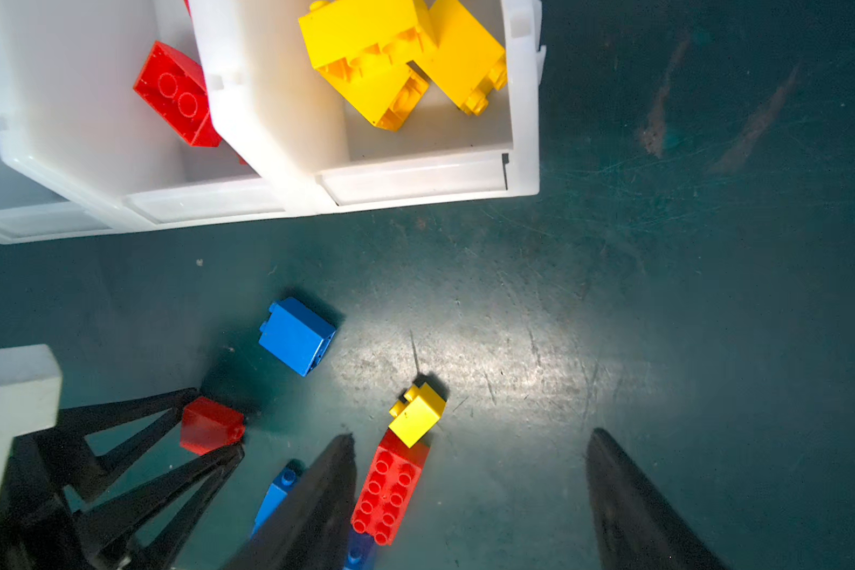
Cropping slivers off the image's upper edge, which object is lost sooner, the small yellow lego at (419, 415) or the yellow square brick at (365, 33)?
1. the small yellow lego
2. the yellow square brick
2
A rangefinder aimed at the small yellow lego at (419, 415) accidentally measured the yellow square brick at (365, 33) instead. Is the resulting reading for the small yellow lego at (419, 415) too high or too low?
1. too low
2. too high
1
